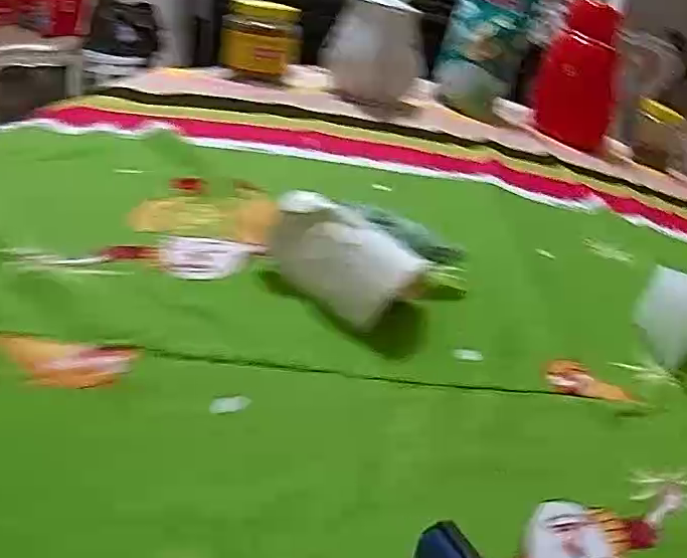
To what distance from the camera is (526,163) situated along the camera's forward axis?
74.8 cm

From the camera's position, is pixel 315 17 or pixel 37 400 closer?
pixel 37 400

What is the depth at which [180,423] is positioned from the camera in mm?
249

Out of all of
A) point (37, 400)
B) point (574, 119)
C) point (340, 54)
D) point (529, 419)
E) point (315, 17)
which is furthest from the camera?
point (315, 17)

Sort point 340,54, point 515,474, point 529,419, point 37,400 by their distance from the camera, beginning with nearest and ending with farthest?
point 37,400 < point 515,474 < point 529,419 < point 340,54

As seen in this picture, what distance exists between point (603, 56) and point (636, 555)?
0.833 meters

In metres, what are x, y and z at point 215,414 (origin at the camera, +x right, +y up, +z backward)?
(-0.055, -0.059, -0.260)

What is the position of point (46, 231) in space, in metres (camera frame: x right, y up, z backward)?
(-0.184, 0.033, -0.358)

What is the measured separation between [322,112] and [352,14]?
16.0cm

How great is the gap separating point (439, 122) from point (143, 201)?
0.501 metres

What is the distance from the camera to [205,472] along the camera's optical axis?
0.231 metres

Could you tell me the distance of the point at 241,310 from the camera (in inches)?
13.19

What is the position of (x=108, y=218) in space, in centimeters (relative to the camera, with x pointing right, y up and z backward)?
(-15.4, 4.3, -39.1)

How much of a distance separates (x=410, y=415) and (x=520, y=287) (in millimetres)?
193

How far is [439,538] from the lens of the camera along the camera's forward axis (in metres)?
0.108

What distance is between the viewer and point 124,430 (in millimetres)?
238

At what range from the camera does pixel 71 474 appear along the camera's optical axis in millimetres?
211

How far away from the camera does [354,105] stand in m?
0.792

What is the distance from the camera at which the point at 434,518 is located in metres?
0.241

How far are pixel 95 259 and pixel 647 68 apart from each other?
368.3cm

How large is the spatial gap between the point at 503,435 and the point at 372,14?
61.0 centimetres

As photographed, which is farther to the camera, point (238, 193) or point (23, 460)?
point (238, 193)

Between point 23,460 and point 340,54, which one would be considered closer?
point 23,460
